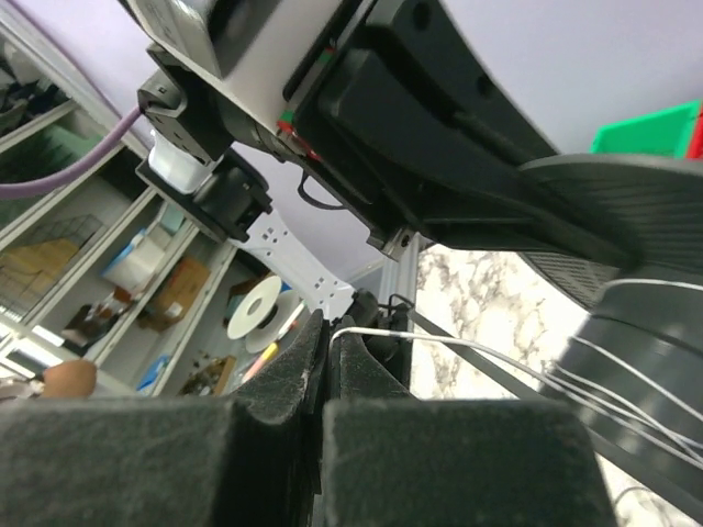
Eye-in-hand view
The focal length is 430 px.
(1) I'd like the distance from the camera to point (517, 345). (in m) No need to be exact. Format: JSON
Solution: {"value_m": 0.56}
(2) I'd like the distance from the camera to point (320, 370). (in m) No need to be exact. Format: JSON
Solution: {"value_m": 0.10}
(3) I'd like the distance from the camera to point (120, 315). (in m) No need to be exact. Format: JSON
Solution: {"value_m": 2.17}
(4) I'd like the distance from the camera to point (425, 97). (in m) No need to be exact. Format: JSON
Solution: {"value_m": 0.14}
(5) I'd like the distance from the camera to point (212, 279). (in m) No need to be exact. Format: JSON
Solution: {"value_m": 2.73}
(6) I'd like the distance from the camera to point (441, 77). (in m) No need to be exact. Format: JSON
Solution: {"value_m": 0.14}
